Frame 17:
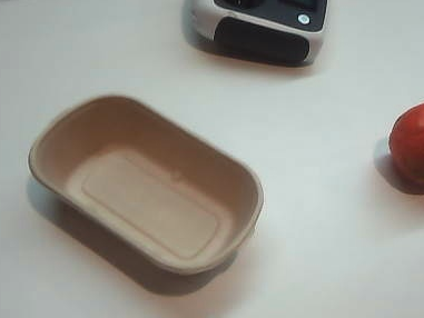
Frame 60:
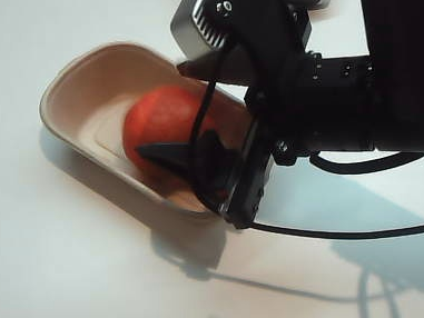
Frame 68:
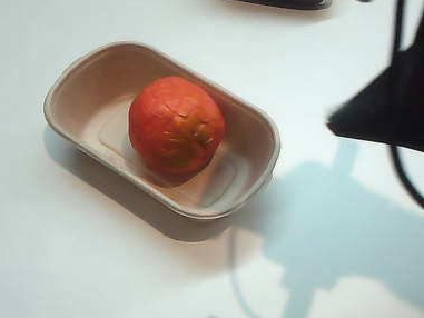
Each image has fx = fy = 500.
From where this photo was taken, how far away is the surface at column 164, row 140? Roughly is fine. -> 38 cm
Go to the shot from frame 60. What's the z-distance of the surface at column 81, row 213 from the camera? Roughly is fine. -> 41 cm
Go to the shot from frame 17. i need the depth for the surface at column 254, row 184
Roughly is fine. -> 40 cm
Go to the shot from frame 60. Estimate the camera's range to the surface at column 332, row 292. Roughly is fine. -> 38 cm
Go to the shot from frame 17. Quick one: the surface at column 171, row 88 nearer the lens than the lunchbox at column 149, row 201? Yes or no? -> no
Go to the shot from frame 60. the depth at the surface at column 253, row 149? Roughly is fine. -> 30 cm
